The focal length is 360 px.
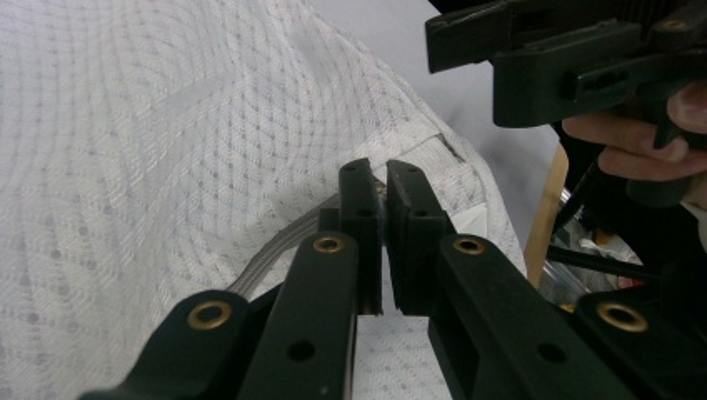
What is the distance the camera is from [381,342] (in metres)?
0.148

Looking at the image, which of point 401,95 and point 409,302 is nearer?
point 409,302

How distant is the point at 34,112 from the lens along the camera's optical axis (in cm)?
12.6

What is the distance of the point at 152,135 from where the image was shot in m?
0.138

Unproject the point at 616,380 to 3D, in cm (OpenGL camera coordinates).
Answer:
(3.3, -2.3, -4.5)

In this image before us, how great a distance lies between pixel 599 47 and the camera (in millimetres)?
98

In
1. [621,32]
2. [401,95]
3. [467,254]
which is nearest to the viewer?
[467,254]

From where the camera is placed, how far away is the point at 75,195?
11.8 centimetres

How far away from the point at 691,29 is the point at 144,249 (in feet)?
0.567

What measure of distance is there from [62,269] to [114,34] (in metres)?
0.098

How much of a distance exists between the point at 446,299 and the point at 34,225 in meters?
0.124

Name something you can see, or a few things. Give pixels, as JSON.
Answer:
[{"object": "zipper", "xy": [279, 245]}]

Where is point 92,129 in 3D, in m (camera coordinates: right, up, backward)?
(-0.094, 0.026, -0.129)

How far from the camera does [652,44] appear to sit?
9.9cm

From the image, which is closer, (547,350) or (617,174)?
(547,350)

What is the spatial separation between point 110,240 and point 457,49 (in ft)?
0.537

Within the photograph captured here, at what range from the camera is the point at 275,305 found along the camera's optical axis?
6.0 cm

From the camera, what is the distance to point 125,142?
0.132 m
